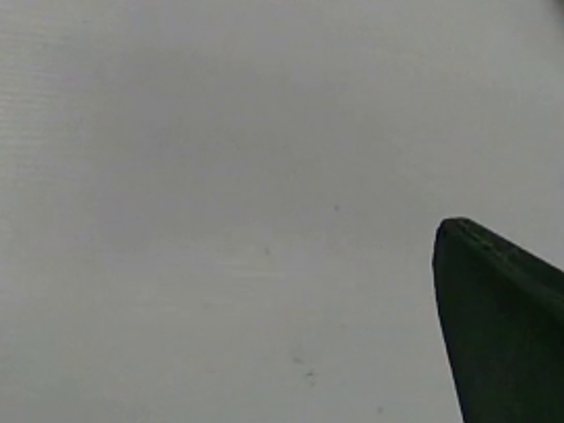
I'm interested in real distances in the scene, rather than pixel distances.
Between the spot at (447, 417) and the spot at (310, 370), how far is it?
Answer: Somewhere around 2.7 in.
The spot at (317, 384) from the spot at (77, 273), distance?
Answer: Roughly 4.4 in in a straight line.
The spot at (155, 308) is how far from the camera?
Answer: Roughly 12.9 in.
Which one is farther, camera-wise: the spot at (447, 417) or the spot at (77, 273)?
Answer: Farther: the spot at (447, 417)
